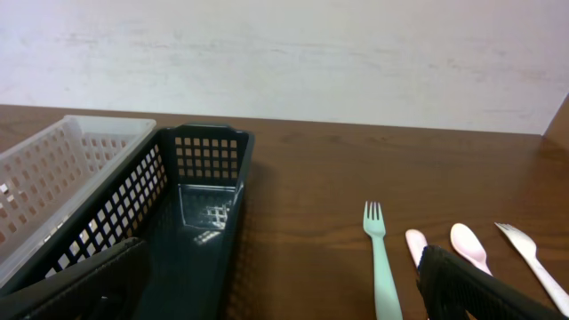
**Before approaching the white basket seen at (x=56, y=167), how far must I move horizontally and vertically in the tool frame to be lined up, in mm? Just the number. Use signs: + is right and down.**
(-273, 81)

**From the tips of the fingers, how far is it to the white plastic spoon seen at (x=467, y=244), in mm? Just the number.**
310

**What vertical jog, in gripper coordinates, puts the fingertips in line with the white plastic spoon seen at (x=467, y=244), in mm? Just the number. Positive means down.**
148

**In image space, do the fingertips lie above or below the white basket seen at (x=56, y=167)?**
below

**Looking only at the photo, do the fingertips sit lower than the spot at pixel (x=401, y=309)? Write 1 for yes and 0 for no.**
0

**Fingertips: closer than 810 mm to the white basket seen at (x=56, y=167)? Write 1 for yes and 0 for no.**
1

